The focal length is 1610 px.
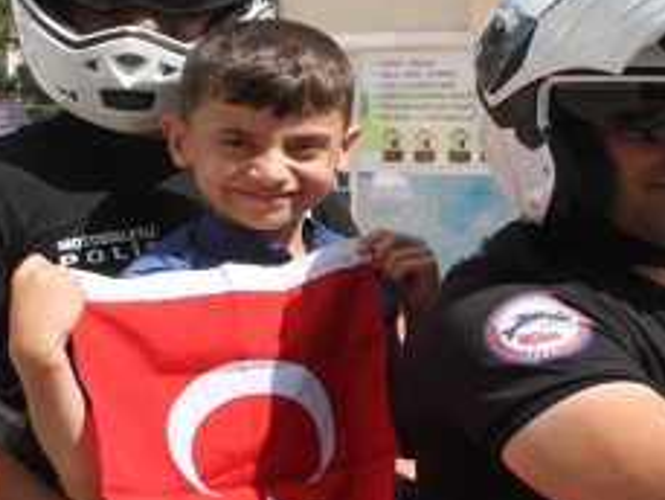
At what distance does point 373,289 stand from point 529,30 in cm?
50

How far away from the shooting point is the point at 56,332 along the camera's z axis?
2.01 meters

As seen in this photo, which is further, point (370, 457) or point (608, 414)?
point (370, 457)

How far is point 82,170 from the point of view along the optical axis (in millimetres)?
2460

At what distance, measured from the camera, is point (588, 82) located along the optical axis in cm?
186

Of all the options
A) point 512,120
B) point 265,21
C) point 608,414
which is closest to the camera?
point 608,414

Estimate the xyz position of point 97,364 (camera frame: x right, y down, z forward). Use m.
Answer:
(-0.29, 0.14, 2.03)

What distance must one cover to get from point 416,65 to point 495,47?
45.8ft

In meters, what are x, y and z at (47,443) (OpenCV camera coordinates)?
(-0.36, 0.24, 2.06)

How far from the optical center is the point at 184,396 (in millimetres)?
2060

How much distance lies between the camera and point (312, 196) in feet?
7.67

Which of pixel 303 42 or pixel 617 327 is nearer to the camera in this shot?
pixel 617 327

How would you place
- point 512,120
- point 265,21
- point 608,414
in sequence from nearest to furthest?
point 608,414 → point 512,120 → point 265,21

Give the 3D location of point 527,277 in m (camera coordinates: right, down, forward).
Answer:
(0.23, 0.03, 1.88)

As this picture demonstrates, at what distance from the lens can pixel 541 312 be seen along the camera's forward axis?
1759 millimetres

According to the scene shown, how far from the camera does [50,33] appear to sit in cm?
250

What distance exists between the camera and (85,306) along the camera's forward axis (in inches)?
80.5

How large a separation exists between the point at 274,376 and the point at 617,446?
0.60m

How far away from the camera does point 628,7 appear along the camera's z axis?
1761 millimetres

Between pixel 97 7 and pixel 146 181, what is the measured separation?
0.92 feet

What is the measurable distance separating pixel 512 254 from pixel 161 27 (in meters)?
0.84

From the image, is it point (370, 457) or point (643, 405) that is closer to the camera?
point (643, 405)

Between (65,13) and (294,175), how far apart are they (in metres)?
0.51
